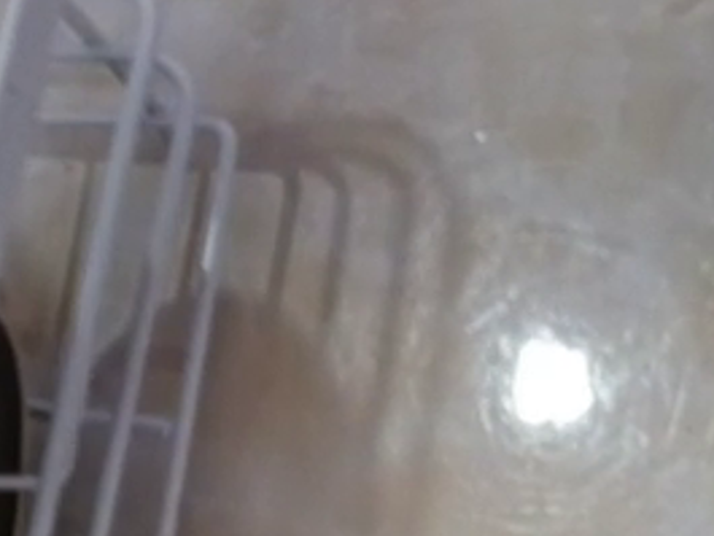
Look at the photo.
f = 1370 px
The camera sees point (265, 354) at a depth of 28.2 cm.
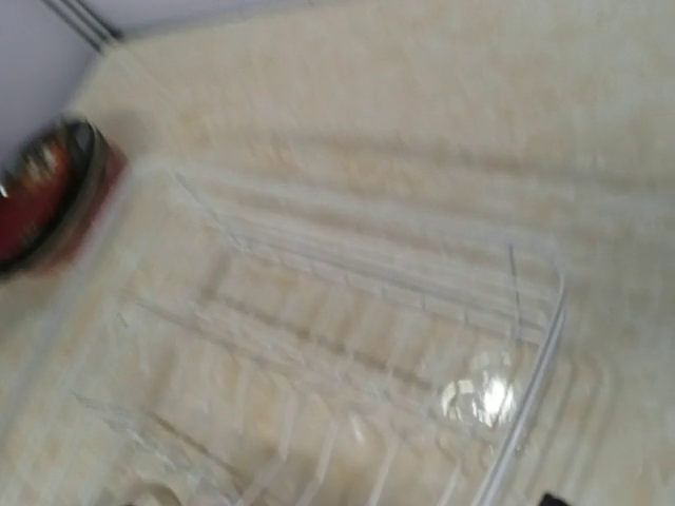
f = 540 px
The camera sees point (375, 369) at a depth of 35.2 cm.
